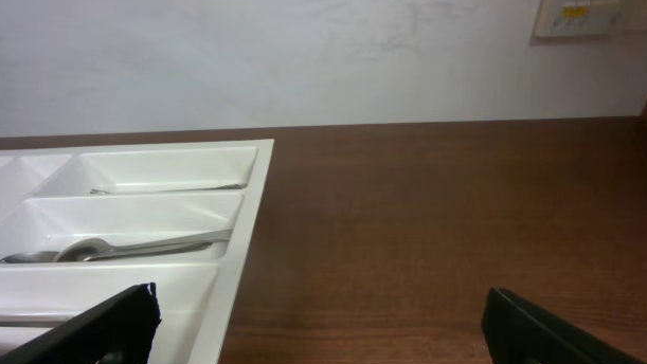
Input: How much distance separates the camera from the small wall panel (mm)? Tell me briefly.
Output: Estimated at 508 mm.
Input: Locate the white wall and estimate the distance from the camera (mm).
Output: [298, 52], 554 mm
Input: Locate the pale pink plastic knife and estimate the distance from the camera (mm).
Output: I can't find the pale pink plastic knife in this picture.
